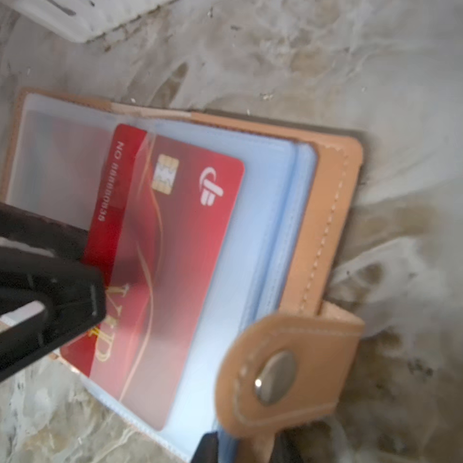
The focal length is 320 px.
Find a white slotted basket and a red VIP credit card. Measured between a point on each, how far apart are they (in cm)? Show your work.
White slotted basket: at (77, 6), depth ≈ 11.7 cm
Red VIP credit card: at (171, 185), depth ≈ 10.3 cm
Gap across the image ≈ 7.4 cm
Depth gap = 11.7 - 10.3 = 1.4 cm
Distance = √(gap across the image² + depth gap²) = √(7.4² + 1.4²) = 7.5 cm
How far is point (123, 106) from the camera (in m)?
0.129
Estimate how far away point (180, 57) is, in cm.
11.8
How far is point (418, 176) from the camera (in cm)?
8.3
